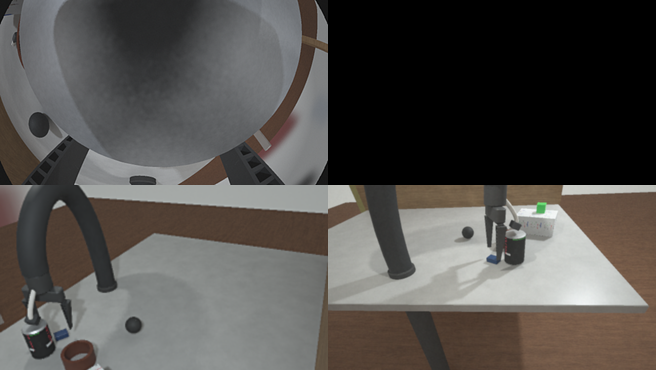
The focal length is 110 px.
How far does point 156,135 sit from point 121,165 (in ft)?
0.98

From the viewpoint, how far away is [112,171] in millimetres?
253

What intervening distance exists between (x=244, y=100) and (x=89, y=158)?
34.2cm

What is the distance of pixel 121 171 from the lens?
253 millimetres

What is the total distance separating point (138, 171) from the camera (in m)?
0.25

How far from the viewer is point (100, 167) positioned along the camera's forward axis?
0.799ft

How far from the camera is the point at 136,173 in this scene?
0.848ft

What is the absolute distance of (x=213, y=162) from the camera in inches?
77.85

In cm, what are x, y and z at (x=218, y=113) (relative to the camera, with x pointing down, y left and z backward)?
(0.3, -0.9, -1.6)

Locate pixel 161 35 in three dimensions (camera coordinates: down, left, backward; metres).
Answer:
(-0.006, 0.000, -0.010)

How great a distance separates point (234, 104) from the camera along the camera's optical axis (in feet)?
0.05

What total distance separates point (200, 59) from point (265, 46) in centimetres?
1.3

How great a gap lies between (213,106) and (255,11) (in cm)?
1.6

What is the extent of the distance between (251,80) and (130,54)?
18mm

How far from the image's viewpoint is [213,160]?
75.34 inches

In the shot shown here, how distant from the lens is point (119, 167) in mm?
236

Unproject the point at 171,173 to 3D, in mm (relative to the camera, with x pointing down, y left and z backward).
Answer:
(243, -21, -270)
